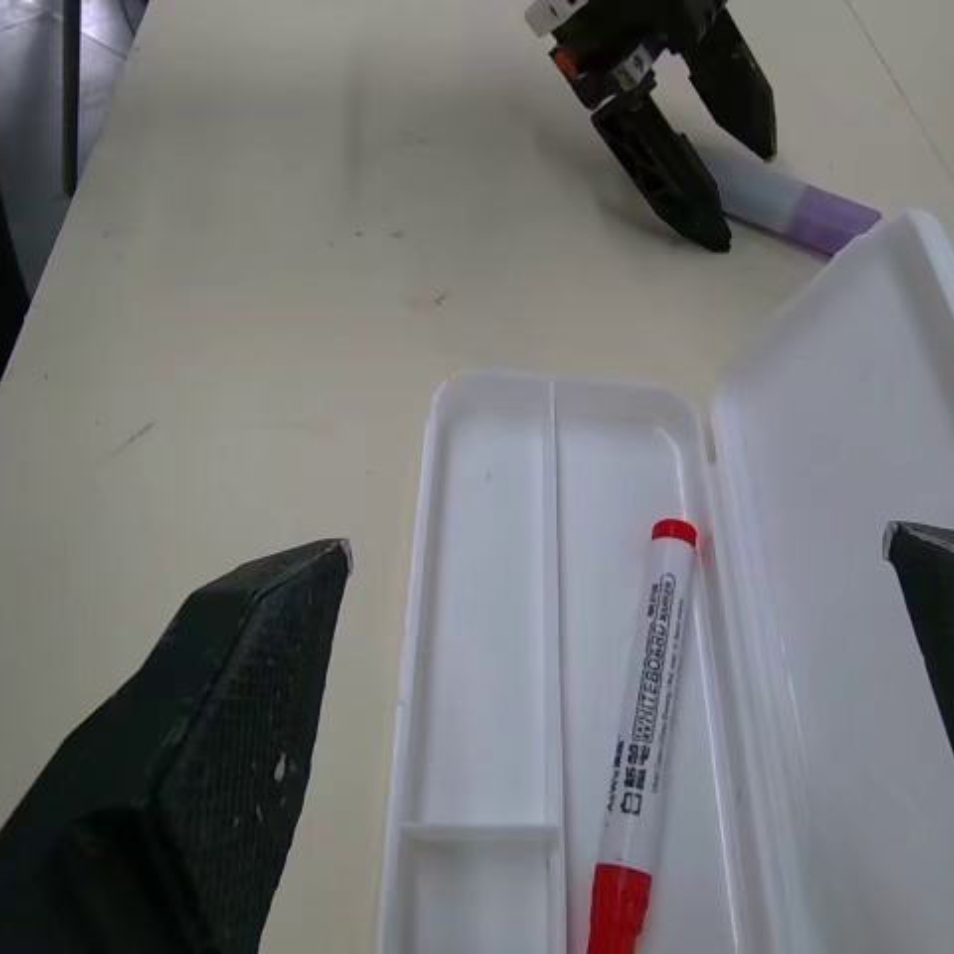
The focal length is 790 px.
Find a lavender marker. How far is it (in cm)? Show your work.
Location: (795, 201)
Edges: (767, 232), (791, 176)
Size in the image = √((791 − 767)² + (232 − 176)²) = 61 px
True size ≈ 2.6 cm
Depth = focal length × true size / size in the image = 790 × 2.6 / 61 = 33.7 cm
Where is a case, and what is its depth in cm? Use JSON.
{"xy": [497, 658], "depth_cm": 21.2}
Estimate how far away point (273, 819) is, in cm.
7.6
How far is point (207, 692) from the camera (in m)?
0.065
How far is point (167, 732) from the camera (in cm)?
6.1
